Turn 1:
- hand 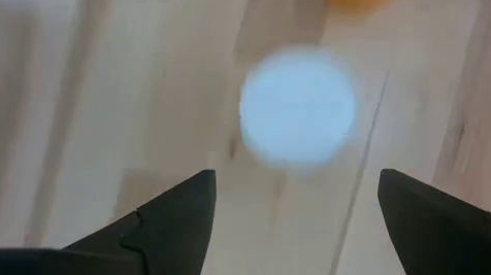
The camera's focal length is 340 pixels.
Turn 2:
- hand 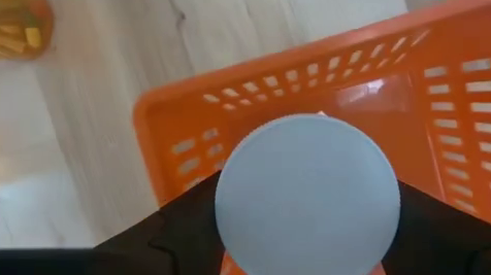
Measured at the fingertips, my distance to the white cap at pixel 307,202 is 1 inch.
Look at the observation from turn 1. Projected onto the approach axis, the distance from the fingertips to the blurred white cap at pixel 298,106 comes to 1 inch.
